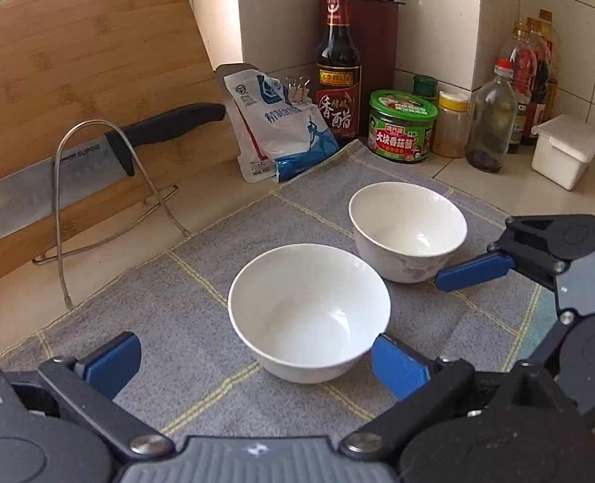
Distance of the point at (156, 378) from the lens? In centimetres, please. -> 24.2 cm
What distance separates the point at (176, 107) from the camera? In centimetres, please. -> 33.3 cm
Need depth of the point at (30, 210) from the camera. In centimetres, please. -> 25.4 cm
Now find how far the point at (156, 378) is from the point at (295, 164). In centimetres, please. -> 31.5 cm
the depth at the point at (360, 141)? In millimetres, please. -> 526 mm
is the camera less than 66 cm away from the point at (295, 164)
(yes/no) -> yes
